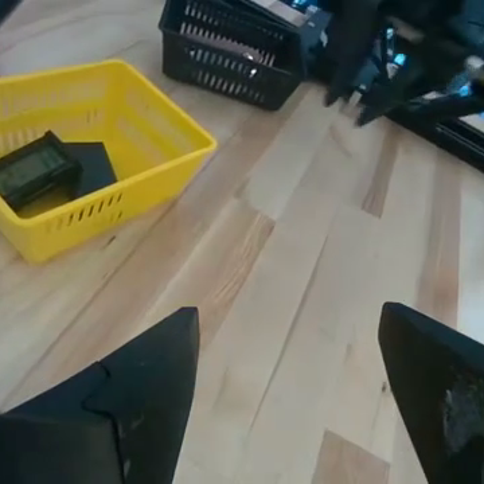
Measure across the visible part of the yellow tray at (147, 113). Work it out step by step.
True size ≈ 11.6 cm
Opposite edges: (27, 74), (128, 219)
Apparent size = √((128 - 27)² + (219 - 74)²) = 177 px
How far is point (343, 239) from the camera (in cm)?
38.9
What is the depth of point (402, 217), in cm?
44.6
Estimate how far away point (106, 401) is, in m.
0.061
